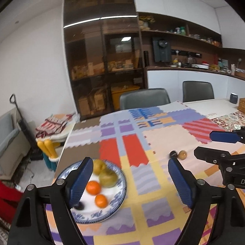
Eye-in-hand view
| the brown kiwi at (182, 154) distance from lens (mm) | 303 |
| point (185, 120) depth value (mm) | 519 |
| point (207, 48) z distance from camera (mm) | 1375 |
| point (60, 83) farther than point (117, 210) by (mm) | 1168 |
